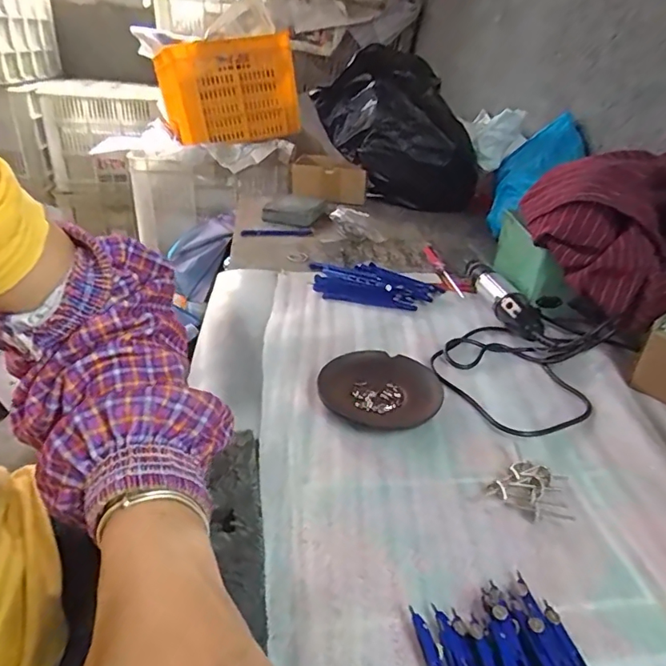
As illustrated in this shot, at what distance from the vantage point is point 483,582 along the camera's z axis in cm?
31.3

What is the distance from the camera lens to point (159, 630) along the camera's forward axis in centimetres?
19.4

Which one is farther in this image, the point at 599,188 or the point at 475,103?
the point at 475,103

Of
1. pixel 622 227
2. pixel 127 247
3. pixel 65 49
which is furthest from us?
pixel 65 49

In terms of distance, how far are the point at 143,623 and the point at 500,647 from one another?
18.9 cm

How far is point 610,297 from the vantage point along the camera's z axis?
0.552m

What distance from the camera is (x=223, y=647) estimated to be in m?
0.201

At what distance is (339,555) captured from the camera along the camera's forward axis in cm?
32.2

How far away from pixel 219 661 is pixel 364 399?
10.98 inches

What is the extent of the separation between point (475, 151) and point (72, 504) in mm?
908

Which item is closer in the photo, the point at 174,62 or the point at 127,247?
the point at 127,247

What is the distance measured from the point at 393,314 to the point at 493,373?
14.9 centimetres

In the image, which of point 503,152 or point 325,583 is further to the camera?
point 503,152

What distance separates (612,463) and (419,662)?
0.769 feet

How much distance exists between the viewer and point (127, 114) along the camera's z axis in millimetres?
1705

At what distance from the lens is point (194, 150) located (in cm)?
125.0

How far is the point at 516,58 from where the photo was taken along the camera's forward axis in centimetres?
108.3

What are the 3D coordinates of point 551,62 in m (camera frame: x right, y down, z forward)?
(0.422, -0.523, 0.949)

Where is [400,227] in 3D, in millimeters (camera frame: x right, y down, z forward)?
(124, -193, 903)

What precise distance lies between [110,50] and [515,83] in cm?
151.1

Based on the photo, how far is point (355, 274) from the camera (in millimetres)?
686

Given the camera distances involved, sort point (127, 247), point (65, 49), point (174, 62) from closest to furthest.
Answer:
point (127, 247), point (174, 62), point (65, 49)

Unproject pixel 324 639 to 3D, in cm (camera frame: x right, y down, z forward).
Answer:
(-0.5, 17.2, 27.6)
